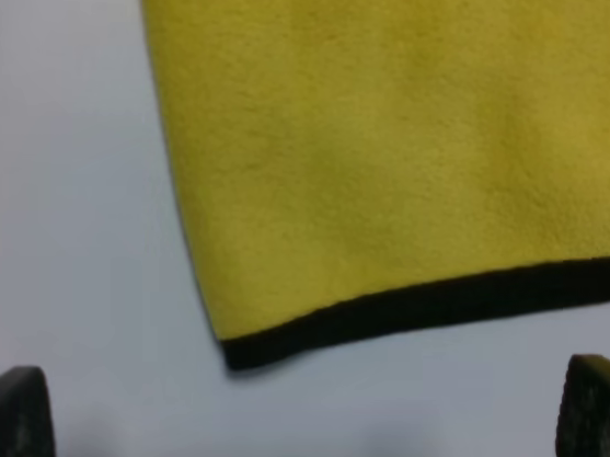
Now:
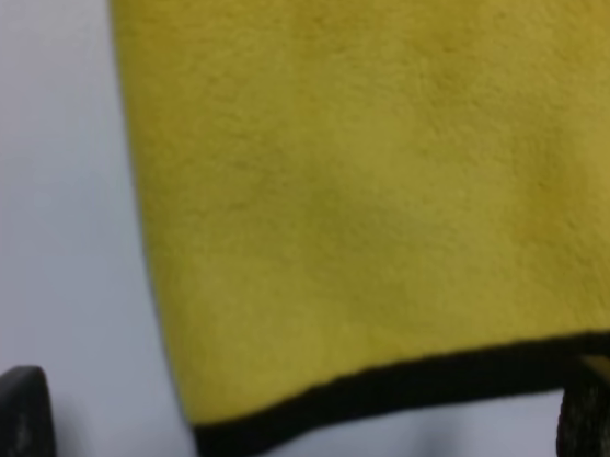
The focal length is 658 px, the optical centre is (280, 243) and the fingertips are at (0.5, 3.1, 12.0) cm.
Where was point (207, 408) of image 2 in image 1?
[232, 326]
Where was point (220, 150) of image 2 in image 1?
[236, 121]
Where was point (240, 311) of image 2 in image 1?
[257, 250]
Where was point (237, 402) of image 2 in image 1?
[256, 321]
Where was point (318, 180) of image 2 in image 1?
[317, 143]
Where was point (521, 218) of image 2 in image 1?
[487, 171]
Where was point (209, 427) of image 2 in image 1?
[235, 340]
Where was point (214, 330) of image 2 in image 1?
[236, 265]
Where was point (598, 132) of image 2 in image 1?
[549, 97]
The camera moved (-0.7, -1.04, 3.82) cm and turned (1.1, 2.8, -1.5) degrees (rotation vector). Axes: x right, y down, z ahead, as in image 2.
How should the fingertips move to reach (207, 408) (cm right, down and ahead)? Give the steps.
Match in image 1: (232, 326)
Lens distortion: small
With the camera's turn undone = (232, 326) rotated by (-1.1, -2.8, 1.5) degrees = (197, 338)
Disparity in y = 338 − 408 = -70 px
Pixels from centre = 338 − 243 = 95 px
Depth = (focal length × move down − pixels from centre × move ahead) / disparity = (658 × (-1.04) − 95 × 3.82) / (-70) = (-684.32 − 362.9) / (-70) = -1047.22 / (-70) = 15.0 cm
Right of the camera = (x − centre x) × depth / focal length = (207 − 280) × 15.0 / 658 = -1.7 cm
Down from the camera = (y − centre y) × depth / focal length = (408 − 243) × 15.0 / 658 = 3.8 cm
From the fingertips = (right, down, depth) − fingertips = (-1.7, 3.8, 15.0) − (0.5, 3.1, 12.0) = (-2.2, 0.7, 3.0) cm
Between the fingers? no
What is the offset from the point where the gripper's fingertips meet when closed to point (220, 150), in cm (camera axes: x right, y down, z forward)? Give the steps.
Match in image 1: (236, 121)
Lens distortion: small
With the camera's turn undone = (236, 121) rotated by (-1.1, -2.8, 1.5) degrees = (207, 132)
Disparity in y = 132 − 150 = -18 px
Pixels from centre = 132 − 243 = -111 px
Depth = (focal length × move down − pixels from centre × move ahead) / disparity = (658 × (-1.04) − (-111) × 3.82) / (-18) = (-684.32 − (-424.02)) / (-18) = -260.3 / (-18) = 14.5 cm
Right of the camera = (x − centre x) × depth / focal length = (220 − 280) × 14.5 / 658 = -1.3 cm
Down from the camera = (y − centre y) × depth / focal length = (150 − 243) × 14.5 / 658 = -2.0 cm
From the fingertips = (right, down, depth) − fingertips = (-1.3, -2.0, 14.5) − (0.5, 3.1, 12.0) = (-1.8, -5.1, 2.5) cm
Between the fingers? no
